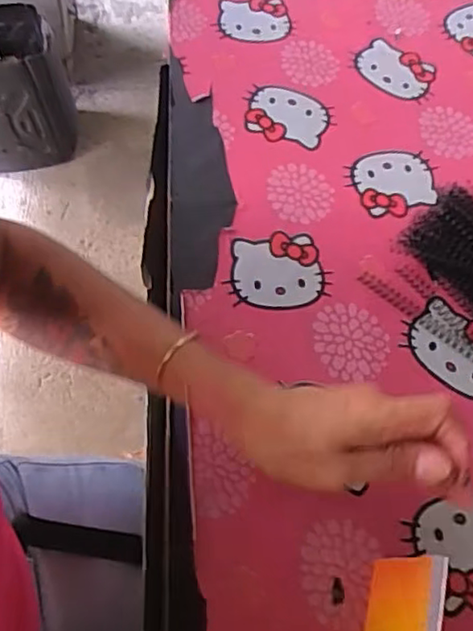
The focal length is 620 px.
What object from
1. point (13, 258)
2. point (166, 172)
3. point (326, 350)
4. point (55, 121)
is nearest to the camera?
point (13, 258)

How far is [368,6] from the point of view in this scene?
0.713 meters

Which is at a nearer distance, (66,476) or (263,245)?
(263,245)

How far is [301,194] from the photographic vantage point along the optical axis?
58.7 centimetres

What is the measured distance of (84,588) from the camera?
591 mm

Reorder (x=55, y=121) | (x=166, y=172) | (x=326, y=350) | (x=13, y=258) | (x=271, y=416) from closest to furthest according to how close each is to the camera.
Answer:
(x=271, y=416) < (x=13, y=258) < (x=326, y=350) < (x=166, y=172) < (x=55, y=121)

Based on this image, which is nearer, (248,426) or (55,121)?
(248,426)

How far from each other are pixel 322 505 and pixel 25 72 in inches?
48.53

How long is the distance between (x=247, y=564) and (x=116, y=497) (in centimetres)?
23.7

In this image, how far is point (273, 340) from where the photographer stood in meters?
0.523

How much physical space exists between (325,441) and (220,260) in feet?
0.750

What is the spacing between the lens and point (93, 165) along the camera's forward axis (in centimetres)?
170.5

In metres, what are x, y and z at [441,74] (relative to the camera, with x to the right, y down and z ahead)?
(0.224, -0.264, 0.678)

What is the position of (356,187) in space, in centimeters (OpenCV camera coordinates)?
(11.5, -12.3, 59.8)

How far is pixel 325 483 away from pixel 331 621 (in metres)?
0.134

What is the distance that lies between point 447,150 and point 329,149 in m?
0.122

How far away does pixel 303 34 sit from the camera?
0.681 m

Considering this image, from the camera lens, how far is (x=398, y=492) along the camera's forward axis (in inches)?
18.98

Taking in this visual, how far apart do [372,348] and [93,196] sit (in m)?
1.321

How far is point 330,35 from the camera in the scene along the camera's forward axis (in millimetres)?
688

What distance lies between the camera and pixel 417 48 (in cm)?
68.8

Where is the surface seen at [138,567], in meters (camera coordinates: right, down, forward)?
(-0.095, 0.243, 0.616)
